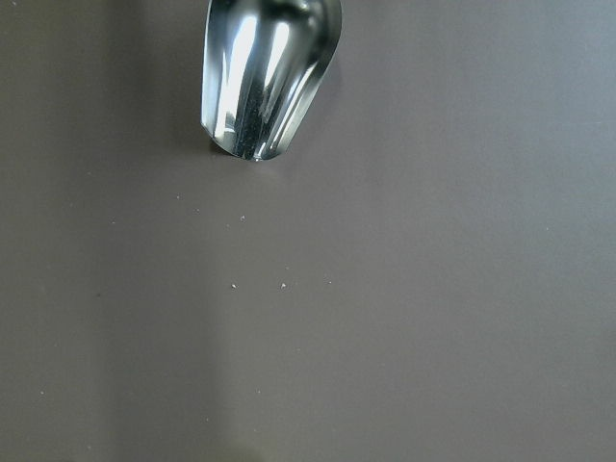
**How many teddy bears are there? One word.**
Zero

**Tell me if pixel (537, 428) is beyond 33 inches from the camera.**
no

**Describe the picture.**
A shiny, curved silver metal piece like a scoop enters from the top over a plain dark grey-brown surface with a few tiny pale specks.

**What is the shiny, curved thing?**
a metal scoop

**Need depth of the metal scoop at (270, 72) from the camera. Answer in inches.**
The depth is 13.2 inches.

